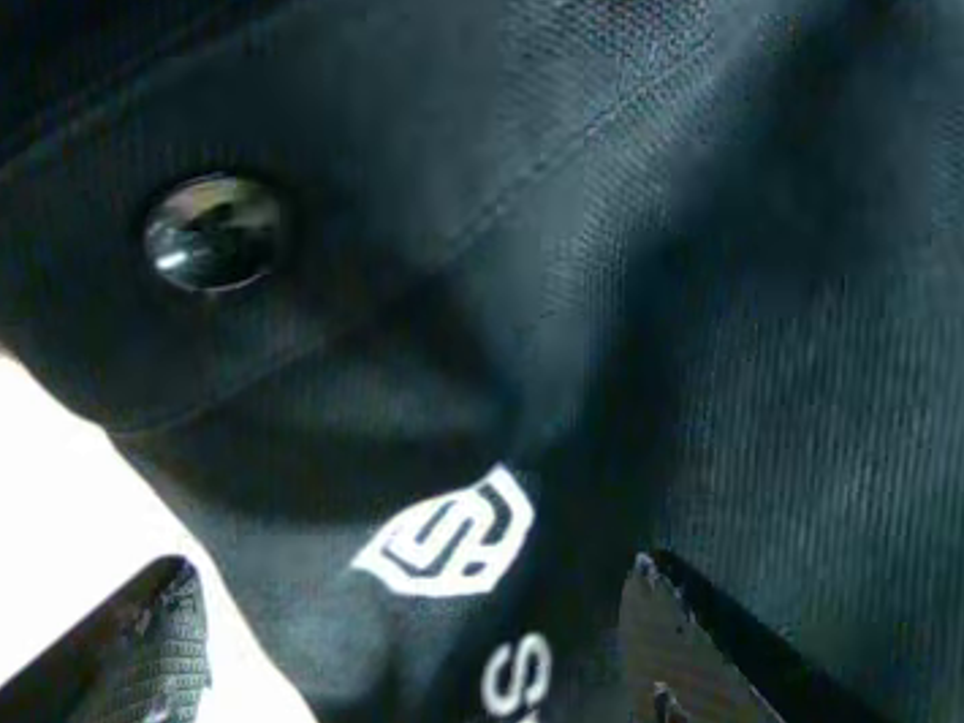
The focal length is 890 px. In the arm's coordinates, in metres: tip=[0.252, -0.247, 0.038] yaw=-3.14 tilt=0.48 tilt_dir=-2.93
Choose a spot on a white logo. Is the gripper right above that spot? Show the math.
White logo: pixel (452, 531)
Where the gripper would land: (383, 566)
Error right in the image ~ 0.008 m
Error up in the image ~ 0.003 m
Image right, in the arm's axes = (cos(yaw), sin(yaw)) = (cos(-3.14), sin(-3.14)) = (-1.000, -0.002)
Image up, in the arm's axes = (-sin(yaw), cos(yaw)) = (0.002, -1.000)
Move = error right * image right + error up * image up = 0.008 * (-1.000, -0.002) + 0.003 * (0.002, -1.000) = (-0.008, -0.003) m
Target = tip + move = (0.252, -0.247) + (-0.008, -0.003) = (0.244, -0.250) m
Length of the move = sqrt((-0.008)**2 + (-0.003)**2) = 0.009 m
Lined up (within 0.02 m)? 0.009 < 0.02, so yes
